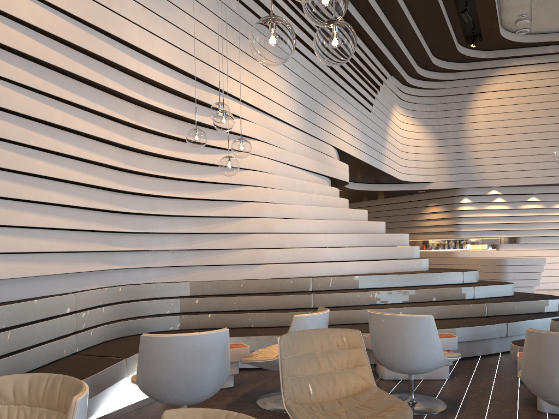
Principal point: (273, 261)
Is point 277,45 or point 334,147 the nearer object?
point 277,45

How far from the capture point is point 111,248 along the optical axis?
14.9 feet

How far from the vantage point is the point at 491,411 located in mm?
3654

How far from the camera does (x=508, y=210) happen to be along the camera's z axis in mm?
12578

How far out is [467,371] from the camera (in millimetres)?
4798

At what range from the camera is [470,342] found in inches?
211

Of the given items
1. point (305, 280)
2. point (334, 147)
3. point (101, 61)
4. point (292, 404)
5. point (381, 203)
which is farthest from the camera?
point (381, 203)

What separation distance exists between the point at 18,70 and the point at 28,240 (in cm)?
114

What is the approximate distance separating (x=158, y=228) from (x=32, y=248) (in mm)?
1604

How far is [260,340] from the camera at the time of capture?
494 cm

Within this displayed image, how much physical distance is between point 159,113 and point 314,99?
128 inches

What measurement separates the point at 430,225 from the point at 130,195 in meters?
10.6

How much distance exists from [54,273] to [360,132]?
6653 millimetres

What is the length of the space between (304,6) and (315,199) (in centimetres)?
474

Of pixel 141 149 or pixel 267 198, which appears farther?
pixel 267 198

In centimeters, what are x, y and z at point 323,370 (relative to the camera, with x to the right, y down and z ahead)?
(30, 65, 288)

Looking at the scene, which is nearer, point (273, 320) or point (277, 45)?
point (277, 45)

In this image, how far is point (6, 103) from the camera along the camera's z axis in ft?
9.89

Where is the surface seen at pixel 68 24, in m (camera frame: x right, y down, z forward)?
(-1.41, -1.63, 3.30)

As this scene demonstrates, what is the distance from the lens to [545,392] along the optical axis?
2821 mm

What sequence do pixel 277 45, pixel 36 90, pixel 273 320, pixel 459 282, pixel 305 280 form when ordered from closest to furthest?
1. pixel 277 45
2. pixel 36 90
3. pixel 273 320
4. pixel 305 280
5. pixel 459 282

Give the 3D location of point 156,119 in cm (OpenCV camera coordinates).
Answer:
(-107, -129, 437)

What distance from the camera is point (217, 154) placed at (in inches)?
202
